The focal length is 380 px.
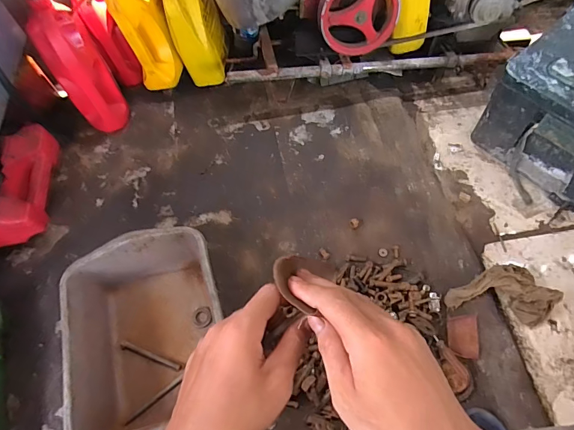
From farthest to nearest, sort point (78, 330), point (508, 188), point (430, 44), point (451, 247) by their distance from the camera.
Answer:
point (430, 44), point (508, 188), point (451, 247), point (78, 330)

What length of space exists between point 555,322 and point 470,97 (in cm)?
62.3

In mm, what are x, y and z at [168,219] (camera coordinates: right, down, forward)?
(-274, 10, 913)

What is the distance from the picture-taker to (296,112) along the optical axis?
1039 millimetres

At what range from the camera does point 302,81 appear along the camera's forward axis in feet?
3.54

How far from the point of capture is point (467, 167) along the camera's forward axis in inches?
36.53

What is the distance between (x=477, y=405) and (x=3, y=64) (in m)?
1.15

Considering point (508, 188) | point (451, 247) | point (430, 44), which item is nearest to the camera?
point (451, 247)

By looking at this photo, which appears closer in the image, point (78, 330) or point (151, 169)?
point (78, 330)

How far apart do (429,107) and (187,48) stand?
664 millimetres

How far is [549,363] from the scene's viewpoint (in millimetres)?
703

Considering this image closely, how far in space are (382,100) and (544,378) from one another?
2.430ft

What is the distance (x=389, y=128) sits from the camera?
3.193 ft

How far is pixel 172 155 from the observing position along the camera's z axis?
99.7 cm

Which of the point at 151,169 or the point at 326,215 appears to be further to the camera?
the point at 151,169

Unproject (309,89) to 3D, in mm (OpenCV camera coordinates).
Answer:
(67, -357, 1069)

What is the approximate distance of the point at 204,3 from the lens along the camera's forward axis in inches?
37.91

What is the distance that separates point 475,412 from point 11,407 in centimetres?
81.3

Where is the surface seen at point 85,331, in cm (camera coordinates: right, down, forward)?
(-36.8, 21.3, 73.0)

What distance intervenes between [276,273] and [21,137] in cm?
84.8

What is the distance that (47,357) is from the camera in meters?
0.78

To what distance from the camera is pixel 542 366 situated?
701 mm
